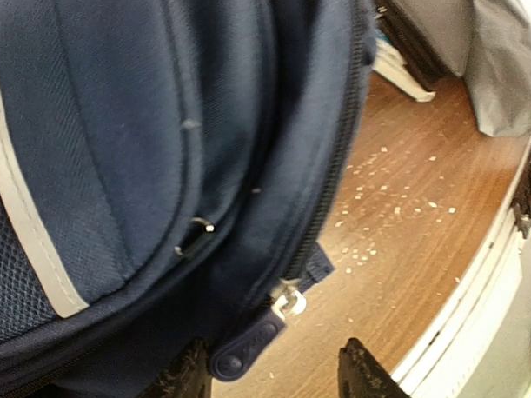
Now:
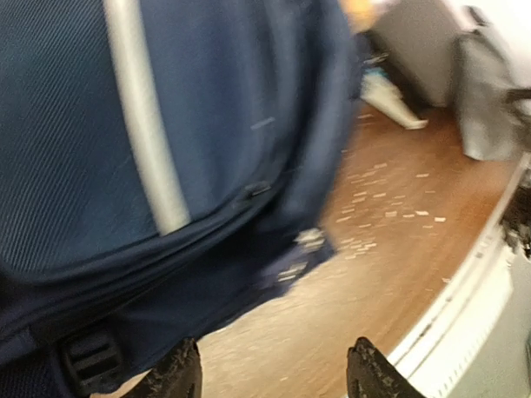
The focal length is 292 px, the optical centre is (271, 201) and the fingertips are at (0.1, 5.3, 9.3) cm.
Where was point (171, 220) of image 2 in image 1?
[68, 298]
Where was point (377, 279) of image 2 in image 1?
[381, 291]
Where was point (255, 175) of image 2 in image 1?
[185, 215]
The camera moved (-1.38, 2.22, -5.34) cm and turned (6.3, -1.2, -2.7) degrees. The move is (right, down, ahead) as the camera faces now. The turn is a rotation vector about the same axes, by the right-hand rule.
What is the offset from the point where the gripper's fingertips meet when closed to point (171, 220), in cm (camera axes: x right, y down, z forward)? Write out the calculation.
In image 1: (68, 298)
Lens distortion: too large to triangulate
Estimated depth ≈ 11.3 cm
Right of the camera = (x - centre x) * depth / focal length = (171 - 271) * 11.3 / 292 = -3.9 cm
Down from the camera = (y - centre y) * depth / focal length = (220 - 201) * 11.3 / 292 = 0.7 cm
Offset = (right, down, depth) - fingertips = (-3.9, 0.7, 11.3) - (0.1, 5.3, 9.3) = (-4.0, -4.6, 2.0) cm
Is that point where the fingertips would close? no
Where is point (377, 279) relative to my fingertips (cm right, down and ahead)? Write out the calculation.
In image 1: (381, 291)
Lens distortion: large, but it has little effect on this depth
Corrected for the turn = (381, 291) rotated by (-6.3, 1.2, 2.7) degrees = (388, 334)
Disparity in y = 334 - 279 = 55 px
Pixels from centre = 334 - 201 = 133 px
Depth = (focal length * move down - pixels from centre * move ahead) / disparity = (292 * 2.22 - 133 * (-5.34)) / 55 = (648.24 - (-710.22)) / 55 = 1358.46 / 55 = 24.7 cm
Right of the camera ≈ 9.6 cm
Down from the camera ≈ 7.0 cm
Offset = (right, down, depth) - fingertips = (9.6, 7.0, 24.7) - (0.1, 5.3, 9.3) = (9.5, 1.7, 15.4) cm
Is that point where the fingertips would close? no
